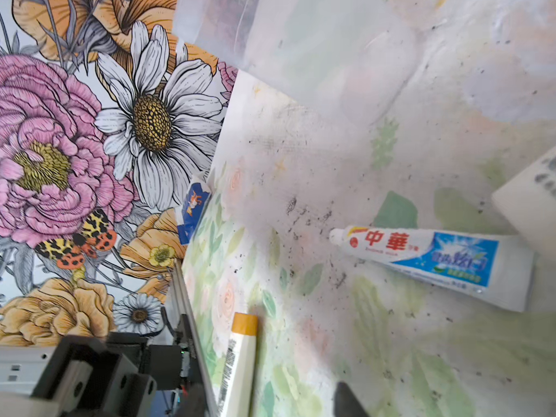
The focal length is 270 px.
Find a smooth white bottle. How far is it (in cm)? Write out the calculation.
Location: (241, 353)
Opposite edges: (221, 384), (251, 387)
Span in pixels = sqrt((251 - 221)^2 + (387 - 384)^2) = 30 px
Physical span: about 3.1 cm
Depth = focal length * physical span / span in pixels = 270 * 3.1 / 30 = 27.9 cm
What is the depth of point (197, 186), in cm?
53.8
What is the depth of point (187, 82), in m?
0.589
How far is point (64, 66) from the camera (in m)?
0.499
